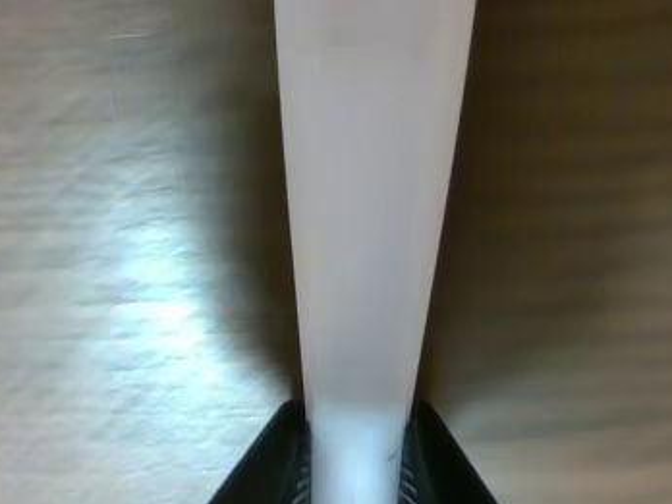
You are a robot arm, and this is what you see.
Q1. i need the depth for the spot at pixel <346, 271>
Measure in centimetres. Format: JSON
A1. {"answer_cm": 8.5}

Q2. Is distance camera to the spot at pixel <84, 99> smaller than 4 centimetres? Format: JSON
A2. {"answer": false}

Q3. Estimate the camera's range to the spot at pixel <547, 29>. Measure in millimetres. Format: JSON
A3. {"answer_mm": 71}

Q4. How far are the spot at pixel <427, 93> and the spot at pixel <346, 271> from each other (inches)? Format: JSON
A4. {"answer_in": 1.0}

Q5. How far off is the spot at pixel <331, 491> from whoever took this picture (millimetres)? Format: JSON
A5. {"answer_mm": 99}

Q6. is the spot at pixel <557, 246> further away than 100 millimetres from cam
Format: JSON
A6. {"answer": false}

